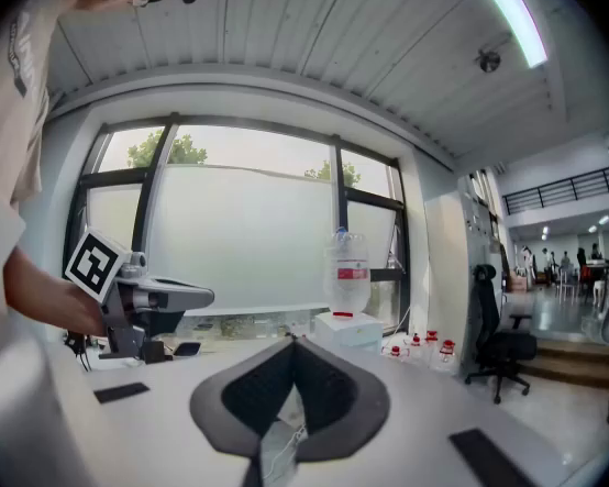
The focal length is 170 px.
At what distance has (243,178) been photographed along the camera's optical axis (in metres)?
1.362

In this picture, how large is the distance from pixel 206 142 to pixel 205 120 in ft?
0.896

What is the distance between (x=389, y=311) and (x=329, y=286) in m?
1.470

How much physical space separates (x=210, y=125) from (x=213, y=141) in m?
0.204

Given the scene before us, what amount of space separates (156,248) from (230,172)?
90.0cm

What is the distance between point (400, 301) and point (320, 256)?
118.1 cm

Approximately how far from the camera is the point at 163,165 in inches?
45.27

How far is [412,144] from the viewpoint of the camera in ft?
5.762

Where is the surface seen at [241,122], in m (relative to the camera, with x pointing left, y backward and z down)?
(0.611, -1.398, -1.211)

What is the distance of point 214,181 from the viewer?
1281mm

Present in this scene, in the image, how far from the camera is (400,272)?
171.5 centimetres

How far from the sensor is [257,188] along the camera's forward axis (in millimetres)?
1389

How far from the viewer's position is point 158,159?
3.646ft

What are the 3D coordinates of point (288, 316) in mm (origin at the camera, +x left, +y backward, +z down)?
(139, -1388, 645)

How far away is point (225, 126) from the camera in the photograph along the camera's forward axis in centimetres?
136.8

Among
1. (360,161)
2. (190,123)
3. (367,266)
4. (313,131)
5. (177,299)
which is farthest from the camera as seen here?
(360,161)

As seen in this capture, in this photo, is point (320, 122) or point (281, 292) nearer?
point (281, 292)

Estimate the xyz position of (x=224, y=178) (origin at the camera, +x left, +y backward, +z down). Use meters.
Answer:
(0.684, -1.311, -0.571)

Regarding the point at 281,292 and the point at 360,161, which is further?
the point at 360,161

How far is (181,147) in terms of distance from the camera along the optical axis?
121.7cm

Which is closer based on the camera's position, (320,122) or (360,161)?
(320,122)

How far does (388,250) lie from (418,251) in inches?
13.23

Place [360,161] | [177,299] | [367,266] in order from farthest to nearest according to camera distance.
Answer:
[360,161] > [367,266] > [177,299]
